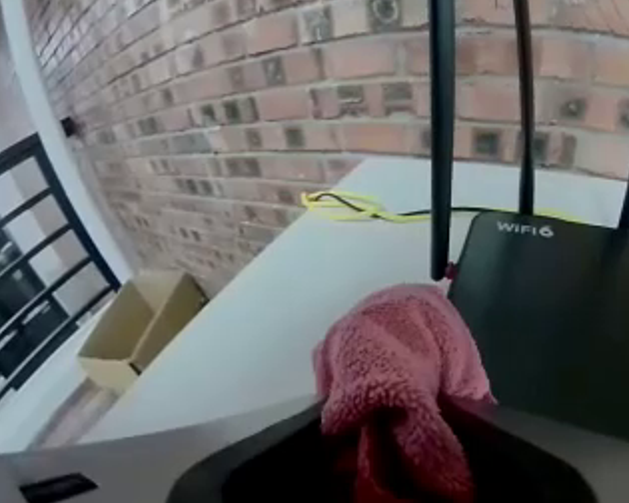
Input: Please determine whether the spot at (464, 234) is closer to the camera than the cloth @ (394, 410). True or false?
Output: False
Input: Is the spot at (376, 194) or is the spot at (138, 160) the farther one from the camera?
Output: I'd go with the spot at (138, 160).
Input: Based on this photo, what's the distance between the cloth @ (394, 410) and the spot at (376, 194)? No need to be exact.
Output: Around 0.31 m, point to point.
Input: Less than 0.4 m from the camera: is that where the spot at (164, 118) is? True or false?
Output: False
Input: What is the depth value of the spot at (588, 292)? No need to be exact.
Output: Approximately 0.12 m.
Input: Find the depth of the spot at (542, 236). No need to be exact.
Output: I'd say 0.17 m.
Input: how far is the spot at (542, 236) from the spot at (464, 234) in real life
No need to be exact.
Output: Estimated: 0.09 m.
Input: In the actual world, the spot at (588, 292) is how far from the spot at (620, 180)? No need to be exact.
Output: Looks like 0.31 m.
